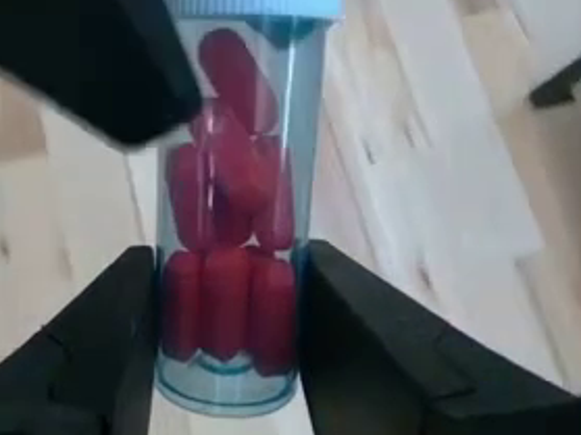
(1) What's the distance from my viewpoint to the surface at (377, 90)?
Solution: roughly 419mm
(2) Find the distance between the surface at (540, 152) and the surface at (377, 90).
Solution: roughly 100mm
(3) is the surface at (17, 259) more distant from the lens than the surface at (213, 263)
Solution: yes
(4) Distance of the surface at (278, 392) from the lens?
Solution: roughly 101mm
